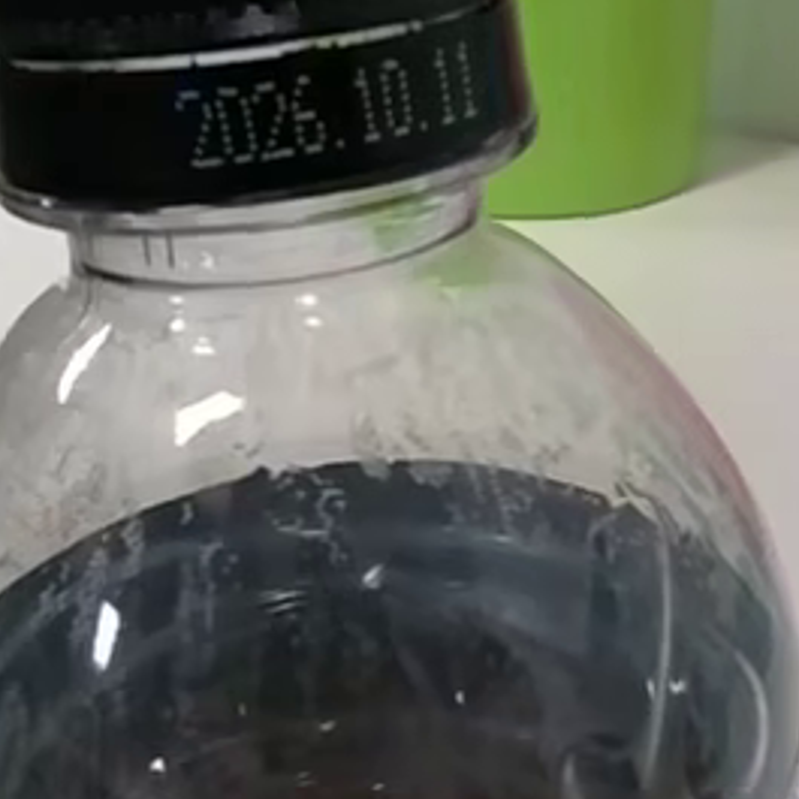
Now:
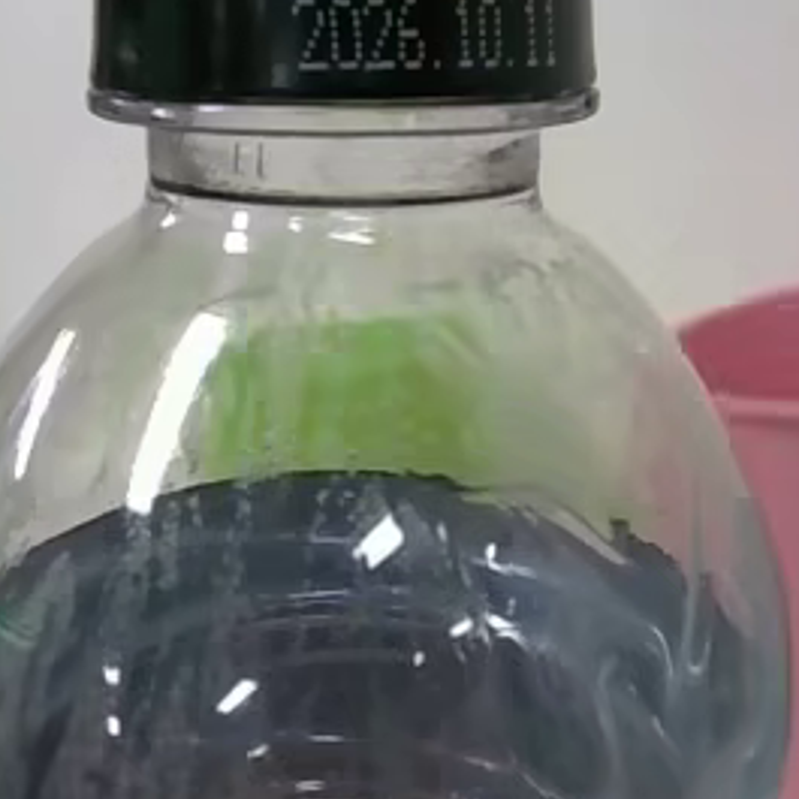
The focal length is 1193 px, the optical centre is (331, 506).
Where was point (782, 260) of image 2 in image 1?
out of view
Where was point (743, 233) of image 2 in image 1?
out of view
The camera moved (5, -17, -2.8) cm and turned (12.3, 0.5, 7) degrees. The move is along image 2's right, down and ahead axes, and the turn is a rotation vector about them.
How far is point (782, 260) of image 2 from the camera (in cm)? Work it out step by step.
Same point in image 1: out of view, so can't triangulate
Estimated depth ~ 50.4 cm
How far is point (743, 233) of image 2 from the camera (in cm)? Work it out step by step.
Same point in image 1: out of view, so can't triangulate
Estimated depth ~ 51.2 cm
